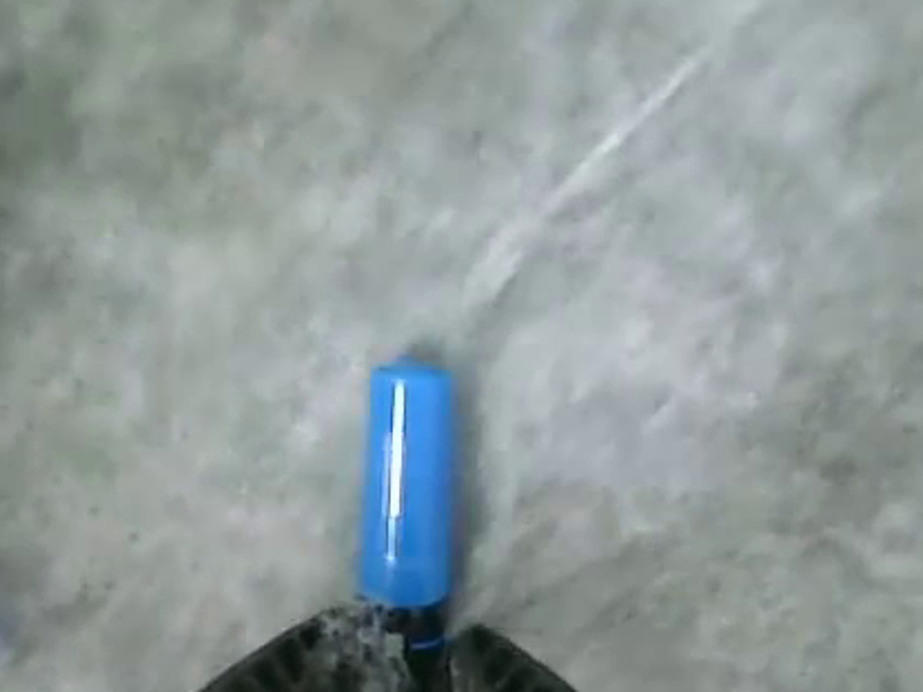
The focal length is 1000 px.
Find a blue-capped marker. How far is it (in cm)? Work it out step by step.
Location: (409, 489)
Edges: (405, 608), (411, 360)
Apparent size = sqrt((411 - 405)^2 + (608 - 360)^2) = 248 px
True size ≈ 3.2 cm
Distance from the camera = focal length * true size / apparent size = 1000 * 3.2 / 248 = 12.9 cm
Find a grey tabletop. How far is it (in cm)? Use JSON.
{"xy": [797, 287], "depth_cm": 13.2}
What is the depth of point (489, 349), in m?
0.133
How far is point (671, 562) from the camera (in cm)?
13.9
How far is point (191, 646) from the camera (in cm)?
14.1
